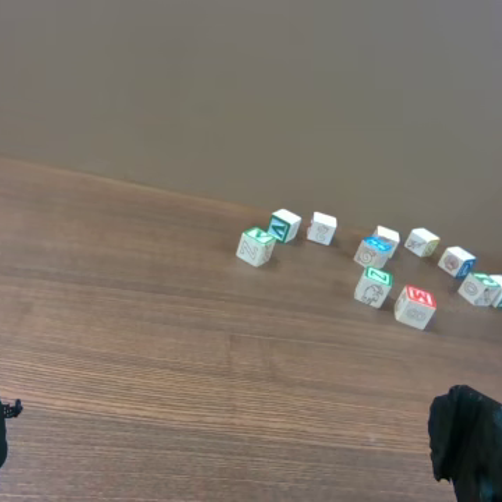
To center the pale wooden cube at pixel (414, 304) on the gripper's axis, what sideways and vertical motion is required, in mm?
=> right: 195 mm; down: 182 mm
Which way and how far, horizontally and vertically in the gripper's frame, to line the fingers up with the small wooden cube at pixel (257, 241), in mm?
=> right: 34 mm; down: 136 mm
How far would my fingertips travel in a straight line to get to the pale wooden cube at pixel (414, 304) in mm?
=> 421 mm
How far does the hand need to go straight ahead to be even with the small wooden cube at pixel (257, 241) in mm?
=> 379 mm
